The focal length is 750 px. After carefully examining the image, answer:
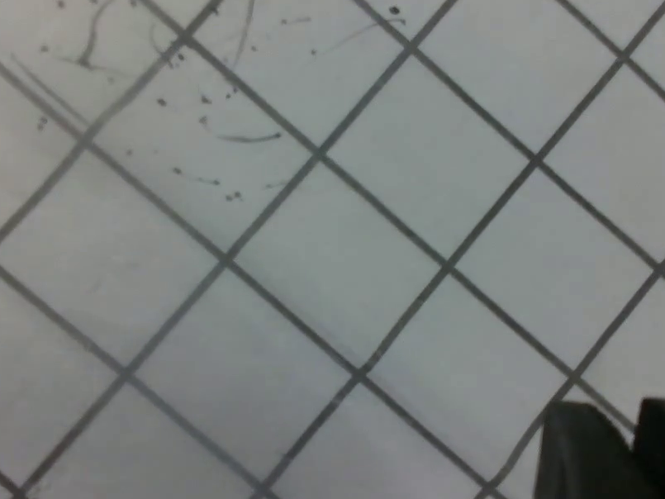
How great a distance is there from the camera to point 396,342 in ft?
0.681

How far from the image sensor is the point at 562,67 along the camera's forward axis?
0.217 m

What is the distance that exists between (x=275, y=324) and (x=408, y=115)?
0.069m

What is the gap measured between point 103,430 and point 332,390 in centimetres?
6.1

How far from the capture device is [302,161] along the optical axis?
0.681 feet

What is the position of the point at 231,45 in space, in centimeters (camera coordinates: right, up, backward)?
(-2.8, 5.6, -20.7)

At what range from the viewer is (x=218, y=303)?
0.666ft

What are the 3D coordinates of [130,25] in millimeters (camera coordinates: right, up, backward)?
(-54, 60, -204)

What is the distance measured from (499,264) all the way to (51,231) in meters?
0.122

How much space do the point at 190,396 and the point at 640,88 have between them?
0.511ft

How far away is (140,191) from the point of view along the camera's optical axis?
7.95 inches

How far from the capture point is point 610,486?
0.087m

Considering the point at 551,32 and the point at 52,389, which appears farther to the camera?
the point at 551,32

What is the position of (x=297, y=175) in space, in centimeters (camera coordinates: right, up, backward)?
(-1.0, 2.0, -20.7)

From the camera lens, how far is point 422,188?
8.31 inches

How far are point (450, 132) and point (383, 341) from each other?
0.204ft

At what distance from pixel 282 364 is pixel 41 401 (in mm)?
63

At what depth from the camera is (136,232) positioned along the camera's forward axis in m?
0.201

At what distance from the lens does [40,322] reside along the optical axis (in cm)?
19.8
